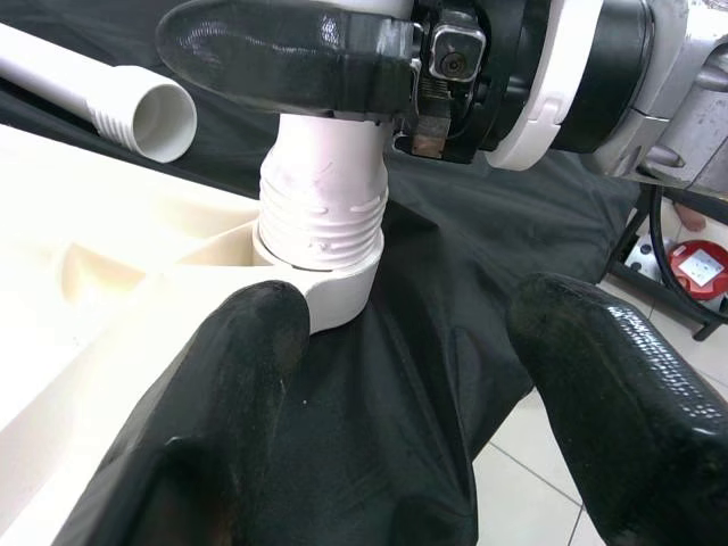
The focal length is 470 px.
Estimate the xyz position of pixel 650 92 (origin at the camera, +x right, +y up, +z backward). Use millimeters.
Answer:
(69, 44, -113)

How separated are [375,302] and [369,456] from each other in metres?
0.078

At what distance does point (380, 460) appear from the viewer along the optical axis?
17.7 cm

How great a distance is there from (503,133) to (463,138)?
1.1cm

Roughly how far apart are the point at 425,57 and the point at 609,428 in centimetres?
8.5

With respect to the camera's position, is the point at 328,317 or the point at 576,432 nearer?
the point at 576,432

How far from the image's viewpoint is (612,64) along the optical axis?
11.1cm

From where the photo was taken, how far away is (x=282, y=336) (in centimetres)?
8.2

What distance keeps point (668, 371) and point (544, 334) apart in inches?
1.01

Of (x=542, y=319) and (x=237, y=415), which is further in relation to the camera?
(x=542, y=319)

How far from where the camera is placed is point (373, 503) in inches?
6.48

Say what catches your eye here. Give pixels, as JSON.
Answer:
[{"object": "corner socket", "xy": [331, 298]}]

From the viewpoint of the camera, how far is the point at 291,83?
102 millimetres

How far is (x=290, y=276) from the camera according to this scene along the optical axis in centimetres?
16.7

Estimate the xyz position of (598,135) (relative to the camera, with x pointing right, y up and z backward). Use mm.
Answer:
(62, 37, -126)

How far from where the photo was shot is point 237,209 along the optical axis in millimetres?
195

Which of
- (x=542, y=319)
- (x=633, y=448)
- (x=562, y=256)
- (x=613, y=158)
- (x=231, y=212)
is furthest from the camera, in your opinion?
(x=562, y=256)

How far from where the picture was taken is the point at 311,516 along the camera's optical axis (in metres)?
0.156
